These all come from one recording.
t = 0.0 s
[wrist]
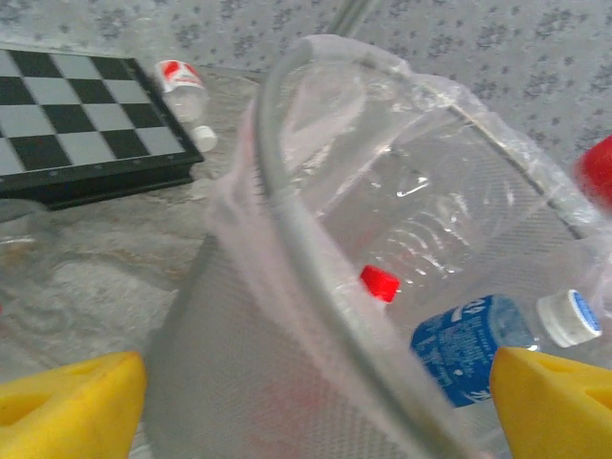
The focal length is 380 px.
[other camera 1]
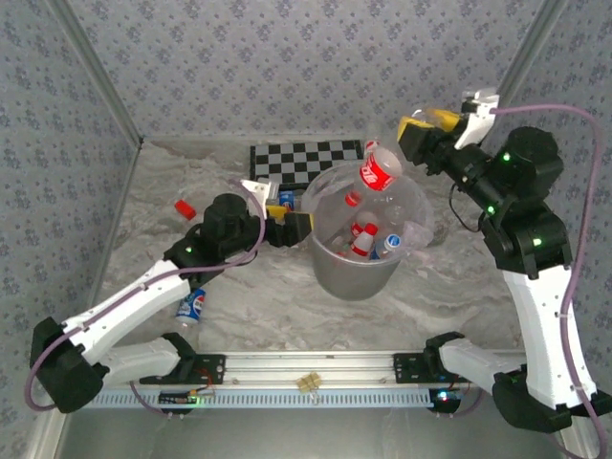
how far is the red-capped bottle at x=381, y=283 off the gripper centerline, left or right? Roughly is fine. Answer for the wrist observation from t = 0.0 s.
right: 5 cm
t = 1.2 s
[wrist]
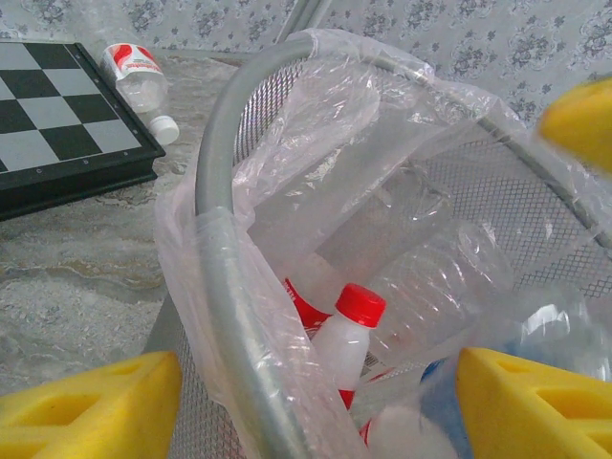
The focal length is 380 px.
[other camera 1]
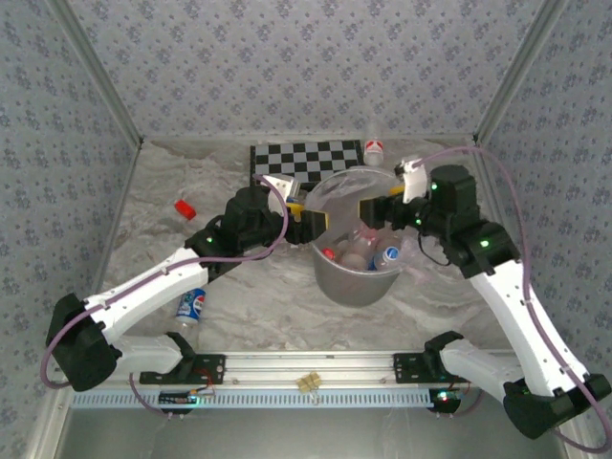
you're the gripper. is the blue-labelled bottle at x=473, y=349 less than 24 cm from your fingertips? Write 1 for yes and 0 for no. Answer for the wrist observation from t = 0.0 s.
1
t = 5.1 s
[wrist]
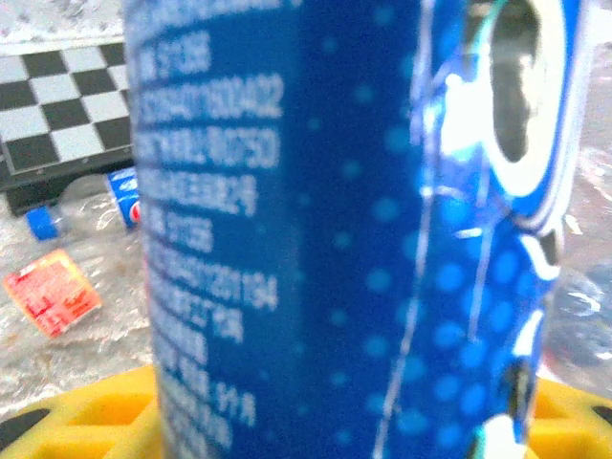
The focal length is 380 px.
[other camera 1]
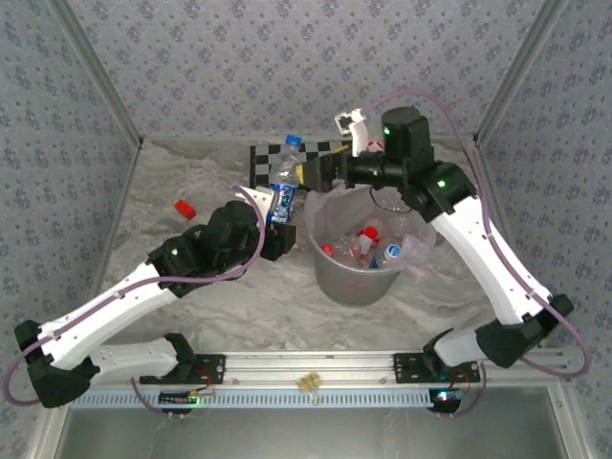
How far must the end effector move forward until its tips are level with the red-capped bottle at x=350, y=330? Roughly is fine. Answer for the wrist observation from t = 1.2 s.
12 cm
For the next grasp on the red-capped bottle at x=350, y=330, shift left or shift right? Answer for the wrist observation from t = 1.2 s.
right
